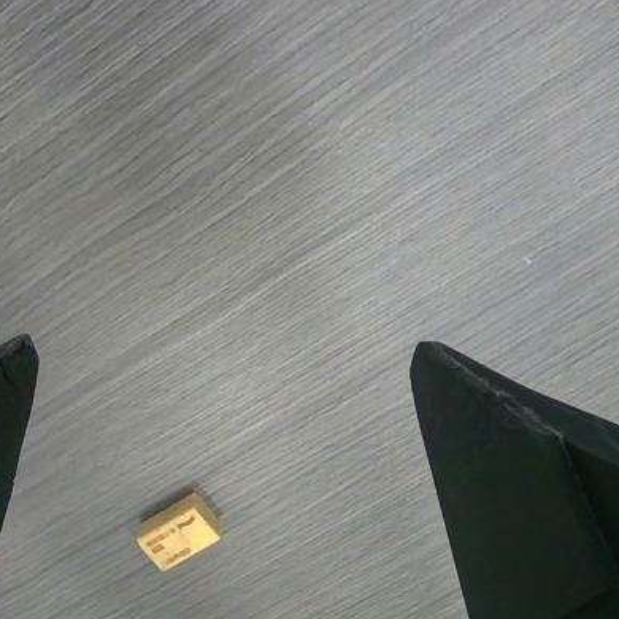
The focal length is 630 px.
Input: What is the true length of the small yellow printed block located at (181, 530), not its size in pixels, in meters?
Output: Best guess, 0.035 m.
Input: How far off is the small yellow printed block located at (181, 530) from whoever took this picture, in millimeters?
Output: About 279 mm from the camera.
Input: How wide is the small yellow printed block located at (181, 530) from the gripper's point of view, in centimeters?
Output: 2.4 cm or so.
